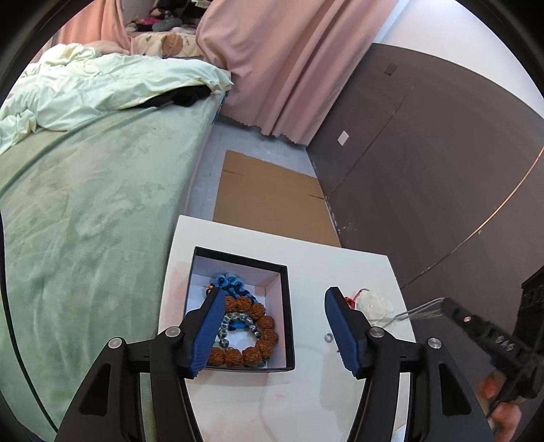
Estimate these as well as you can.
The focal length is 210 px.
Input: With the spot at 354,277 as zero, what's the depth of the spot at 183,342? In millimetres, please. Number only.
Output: -287
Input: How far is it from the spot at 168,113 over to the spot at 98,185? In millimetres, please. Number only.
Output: 338
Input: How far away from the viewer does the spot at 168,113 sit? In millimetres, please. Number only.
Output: 457
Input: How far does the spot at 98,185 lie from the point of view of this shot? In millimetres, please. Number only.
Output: 243
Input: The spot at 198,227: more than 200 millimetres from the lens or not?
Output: Yes.
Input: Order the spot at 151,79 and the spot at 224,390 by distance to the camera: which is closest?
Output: spot at 224,390
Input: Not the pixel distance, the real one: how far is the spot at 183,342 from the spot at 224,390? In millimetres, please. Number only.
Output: 160
